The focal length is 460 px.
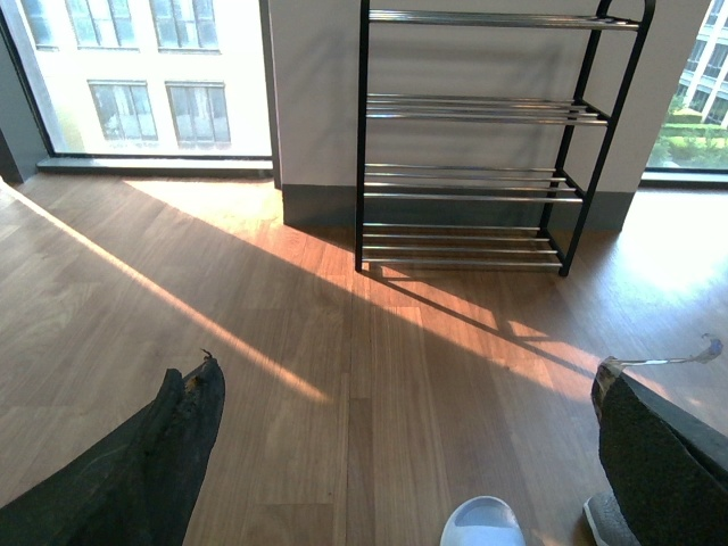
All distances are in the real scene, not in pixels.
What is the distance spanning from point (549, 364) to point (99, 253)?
1.019m

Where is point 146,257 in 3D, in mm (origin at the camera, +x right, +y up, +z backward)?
(-509, 51, -1059)

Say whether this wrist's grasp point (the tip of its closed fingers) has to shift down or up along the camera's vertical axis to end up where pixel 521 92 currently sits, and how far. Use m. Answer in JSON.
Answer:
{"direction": "up", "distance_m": 0.468}

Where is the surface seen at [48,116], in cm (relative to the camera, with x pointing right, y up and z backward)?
(-111.5, 57.6, -159.0)

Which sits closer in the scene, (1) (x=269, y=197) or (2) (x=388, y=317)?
(2) (x=388, y=317)

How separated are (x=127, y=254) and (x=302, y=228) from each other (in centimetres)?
42.6

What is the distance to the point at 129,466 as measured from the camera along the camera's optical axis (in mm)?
67

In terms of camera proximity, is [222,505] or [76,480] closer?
[76,480]

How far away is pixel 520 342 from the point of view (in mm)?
841

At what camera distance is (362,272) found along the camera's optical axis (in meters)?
1.027

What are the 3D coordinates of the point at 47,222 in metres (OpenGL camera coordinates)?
(-0.844, 0.152, -1.199)

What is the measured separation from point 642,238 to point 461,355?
738 millimetres

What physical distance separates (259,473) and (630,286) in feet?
2.869

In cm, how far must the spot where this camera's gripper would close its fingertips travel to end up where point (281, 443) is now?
61.6

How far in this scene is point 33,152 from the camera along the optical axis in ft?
4.938

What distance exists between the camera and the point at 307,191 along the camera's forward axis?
1219 millimetres

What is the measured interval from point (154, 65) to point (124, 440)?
5.854 ft

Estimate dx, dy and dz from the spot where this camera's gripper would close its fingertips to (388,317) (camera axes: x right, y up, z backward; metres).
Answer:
(0.040, -0.054, -0.788)

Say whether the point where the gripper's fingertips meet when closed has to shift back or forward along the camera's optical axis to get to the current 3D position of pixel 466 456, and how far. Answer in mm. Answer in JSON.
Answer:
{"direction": "forward", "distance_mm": 548}

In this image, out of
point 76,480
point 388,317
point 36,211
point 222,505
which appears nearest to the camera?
point 76,480

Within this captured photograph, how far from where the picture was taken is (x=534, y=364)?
798 mm

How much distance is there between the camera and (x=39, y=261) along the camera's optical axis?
1.038 metres

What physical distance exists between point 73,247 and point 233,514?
2.729 feet

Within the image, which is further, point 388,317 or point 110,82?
point 110,82

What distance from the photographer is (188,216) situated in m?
1.254

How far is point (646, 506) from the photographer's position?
7.9 cm

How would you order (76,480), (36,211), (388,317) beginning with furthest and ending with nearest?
(36,211), (388,317), (76,480)
